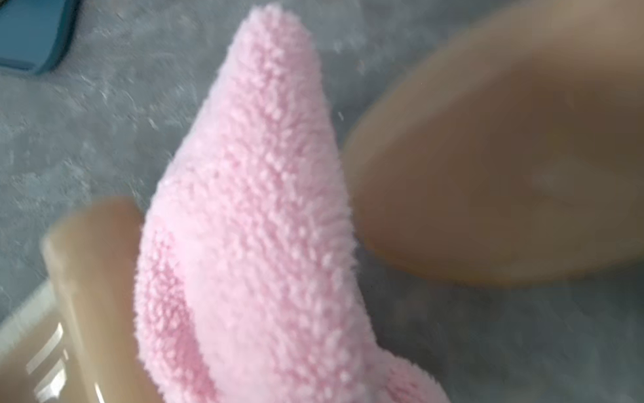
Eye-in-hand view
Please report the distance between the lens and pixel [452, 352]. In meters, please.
0.184 m or so.
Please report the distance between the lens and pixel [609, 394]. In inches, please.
It's 6.3 in away.
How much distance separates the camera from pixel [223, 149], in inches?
3.0 in, roughly.
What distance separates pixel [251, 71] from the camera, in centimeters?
It's 8.0 cm away.
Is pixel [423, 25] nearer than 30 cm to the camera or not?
yes
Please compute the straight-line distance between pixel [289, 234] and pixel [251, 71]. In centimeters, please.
Somewhere around 3.1 cm.
